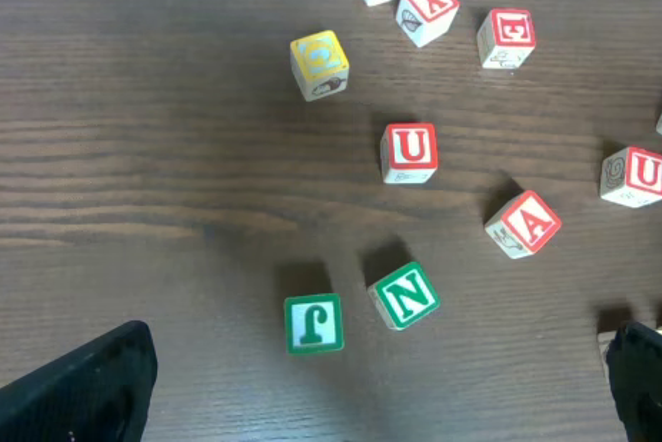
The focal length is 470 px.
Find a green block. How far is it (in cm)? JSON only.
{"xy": [312, 311], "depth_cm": 25.3}
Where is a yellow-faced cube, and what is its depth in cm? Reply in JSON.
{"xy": [319, 56], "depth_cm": 29.6}
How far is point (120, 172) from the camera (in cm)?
28.9
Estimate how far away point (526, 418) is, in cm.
28.2
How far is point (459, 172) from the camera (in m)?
0.320
